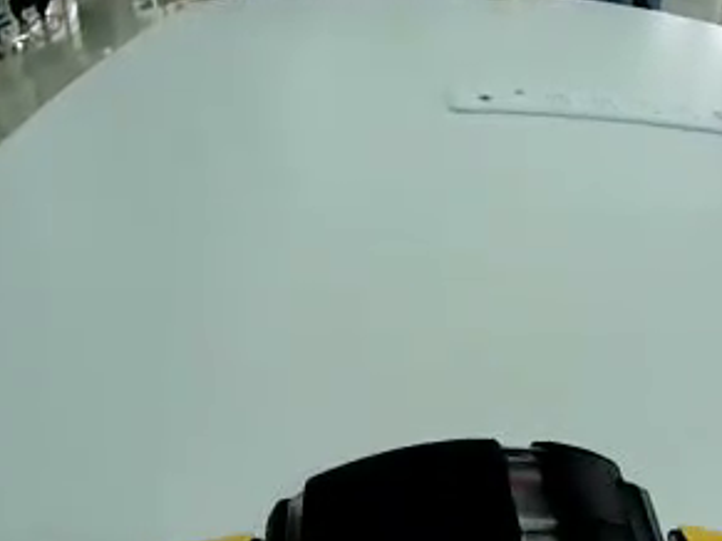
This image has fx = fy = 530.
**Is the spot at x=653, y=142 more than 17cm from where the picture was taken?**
Yes

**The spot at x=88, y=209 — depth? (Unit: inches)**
~13.1in

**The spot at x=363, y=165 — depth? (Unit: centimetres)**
~34.0cm

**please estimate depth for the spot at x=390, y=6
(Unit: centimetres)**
~74.6cm

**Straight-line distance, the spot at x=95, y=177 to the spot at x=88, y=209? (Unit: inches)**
~1.9in

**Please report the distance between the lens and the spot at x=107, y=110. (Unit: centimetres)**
~48.6cm

